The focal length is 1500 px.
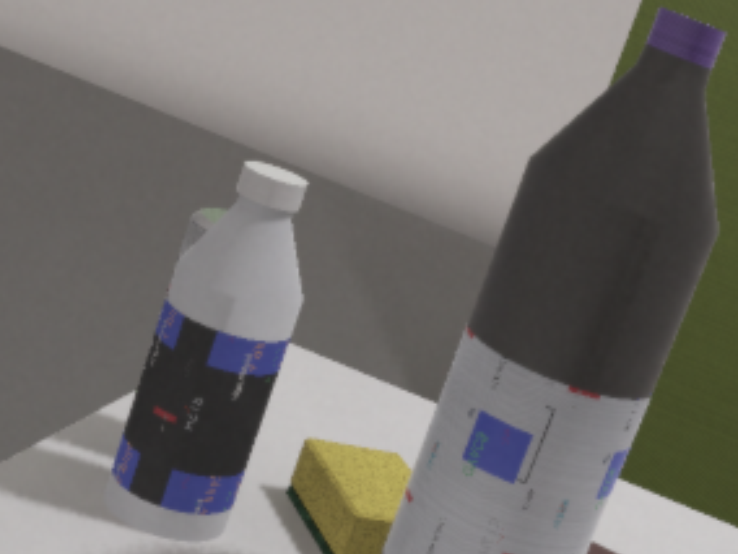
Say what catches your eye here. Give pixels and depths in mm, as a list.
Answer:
- bottle (211,365): 701 mm

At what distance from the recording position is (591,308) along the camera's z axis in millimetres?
611

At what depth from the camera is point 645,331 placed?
0.62 meters

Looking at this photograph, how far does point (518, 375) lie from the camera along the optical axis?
624 mm

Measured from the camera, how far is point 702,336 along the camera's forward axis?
2.66 metres

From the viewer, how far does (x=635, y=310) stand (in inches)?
24.13

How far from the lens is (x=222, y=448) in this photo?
0.72m
